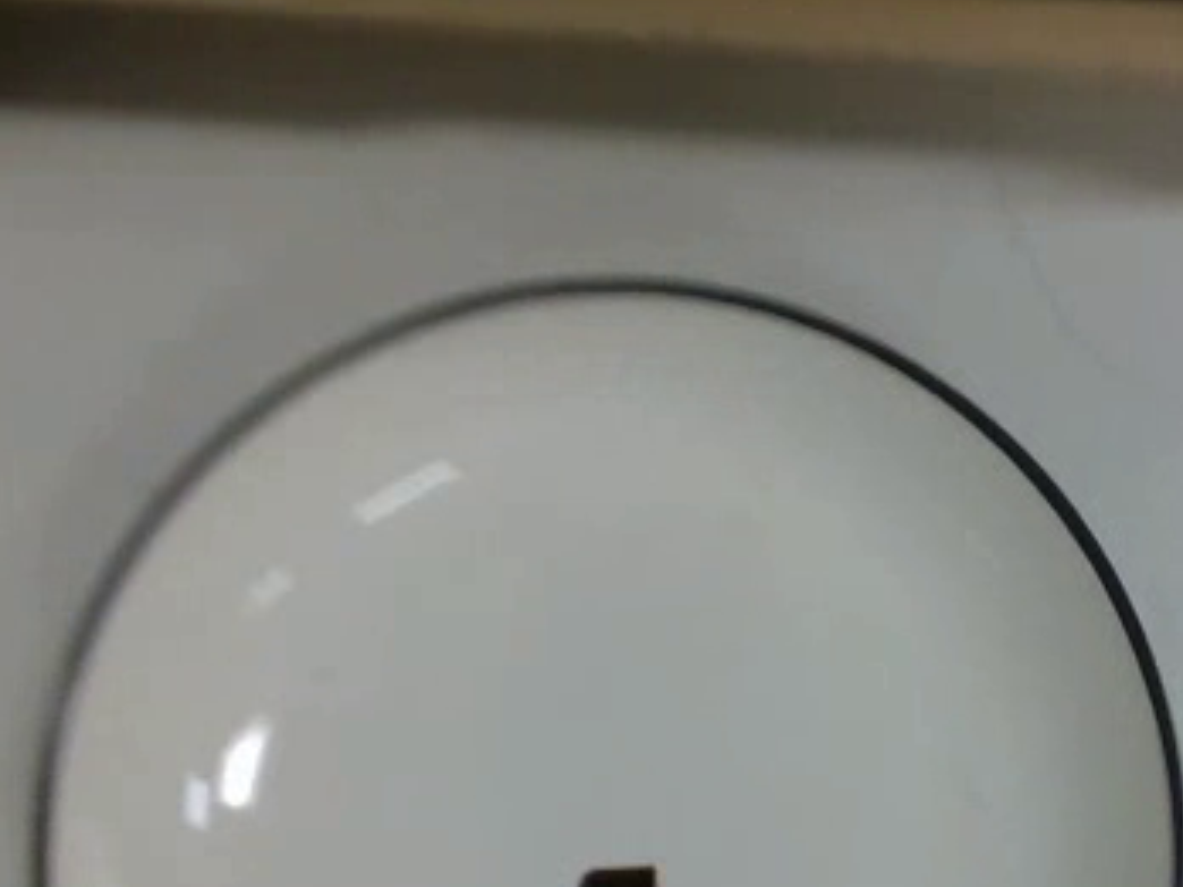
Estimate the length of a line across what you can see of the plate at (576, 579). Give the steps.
True size ~ 18.1 cm
Opposite edges: (67, 687), (1176, 802)
Size in the image = sqrt((1176 - 67)**2 + (802 - 687)**2) = 1115 px
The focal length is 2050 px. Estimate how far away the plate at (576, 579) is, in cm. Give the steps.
Depth = focal length * true size / size in the image = 2050 * 18.1 / 1115 = 33.3 cm
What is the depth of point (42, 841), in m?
0.332
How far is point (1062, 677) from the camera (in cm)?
34.5
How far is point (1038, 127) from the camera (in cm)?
38.6
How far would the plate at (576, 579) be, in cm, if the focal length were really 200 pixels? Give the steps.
Depth = focal length * true size / size in the image = 200 * 18.1 / 1115 = 3.2 cm
